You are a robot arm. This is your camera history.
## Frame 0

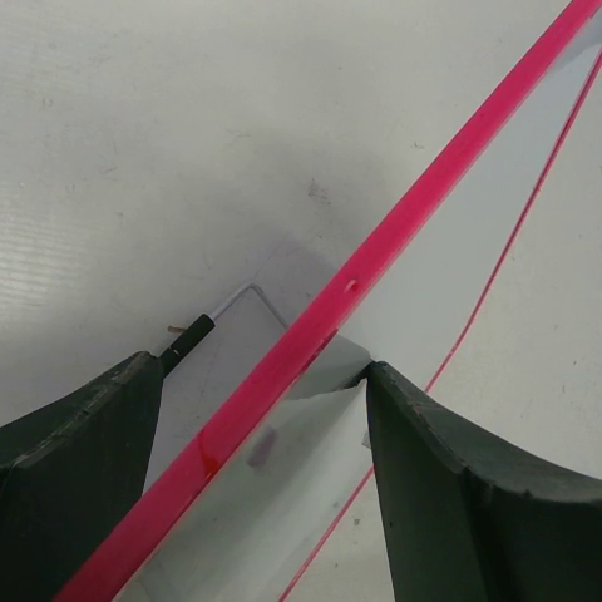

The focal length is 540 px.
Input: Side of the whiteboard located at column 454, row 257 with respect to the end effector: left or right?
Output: right
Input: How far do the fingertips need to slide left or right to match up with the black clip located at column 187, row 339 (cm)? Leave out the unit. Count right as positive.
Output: -4.7
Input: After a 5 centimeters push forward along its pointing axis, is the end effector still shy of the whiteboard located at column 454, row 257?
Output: No
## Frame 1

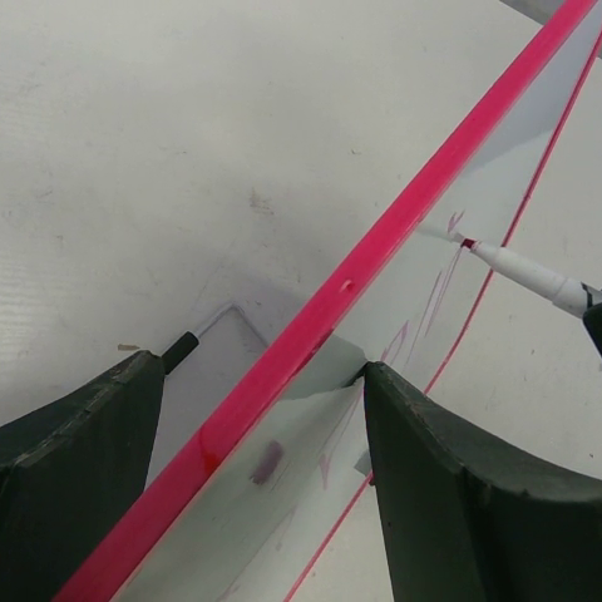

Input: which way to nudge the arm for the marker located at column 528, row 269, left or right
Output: right
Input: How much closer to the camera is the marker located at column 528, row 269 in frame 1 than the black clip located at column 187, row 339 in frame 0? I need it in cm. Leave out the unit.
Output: 13.4
